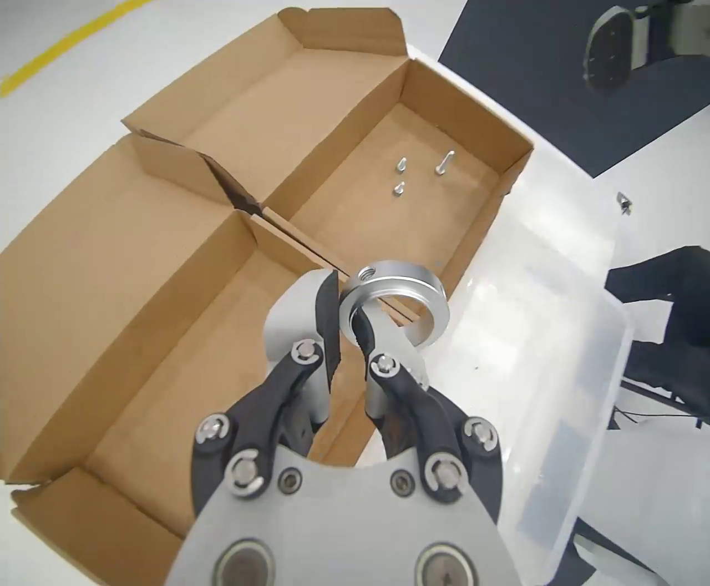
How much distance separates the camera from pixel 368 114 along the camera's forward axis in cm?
35.3

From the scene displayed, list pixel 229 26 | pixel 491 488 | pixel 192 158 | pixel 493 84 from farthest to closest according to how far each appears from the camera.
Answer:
pixel 229 26
pixel 493 84
pixel 192 158
pixel 491 488

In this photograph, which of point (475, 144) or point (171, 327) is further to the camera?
point (475, 144)

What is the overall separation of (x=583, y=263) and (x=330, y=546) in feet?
1.760

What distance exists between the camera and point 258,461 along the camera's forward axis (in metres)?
0.061

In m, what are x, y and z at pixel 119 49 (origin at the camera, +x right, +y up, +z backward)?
(-1.054, 1.146, -1.091)

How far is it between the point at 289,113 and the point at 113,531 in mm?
475

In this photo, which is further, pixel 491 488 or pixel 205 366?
pixel 205 366

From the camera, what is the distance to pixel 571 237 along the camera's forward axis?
41.7 centimetres

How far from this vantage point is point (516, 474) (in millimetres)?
301

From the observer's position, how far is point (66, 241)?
1.015ft

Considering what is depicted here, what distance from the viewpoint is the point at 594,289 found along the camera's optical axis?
281 mm

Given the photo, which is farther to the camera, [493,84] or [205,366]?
[493,84]

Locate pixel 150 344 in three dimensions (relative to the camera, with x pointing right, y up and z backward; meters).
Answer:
(-0.193, -0.047, -0.254)

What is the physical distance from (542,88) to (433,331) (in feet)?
3.792

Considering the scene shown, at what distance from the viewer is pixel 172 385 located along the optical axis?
272mm

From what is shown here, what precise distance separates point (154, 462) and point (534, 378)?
1.501ft

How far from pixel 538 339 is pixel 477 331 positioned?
0.097m

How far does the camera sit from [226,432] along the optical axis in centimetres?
7.1

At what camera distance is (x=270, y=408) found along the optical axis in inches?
2.90

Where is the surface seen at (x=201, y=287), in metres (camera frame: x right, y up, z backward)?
(-0.153, 0.010, -0.277)

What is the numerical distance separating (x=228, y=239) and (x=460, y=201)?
0.323 m

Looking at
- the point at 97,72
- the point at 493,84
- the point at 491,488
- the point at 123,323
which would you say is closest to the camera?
the point at 491,488
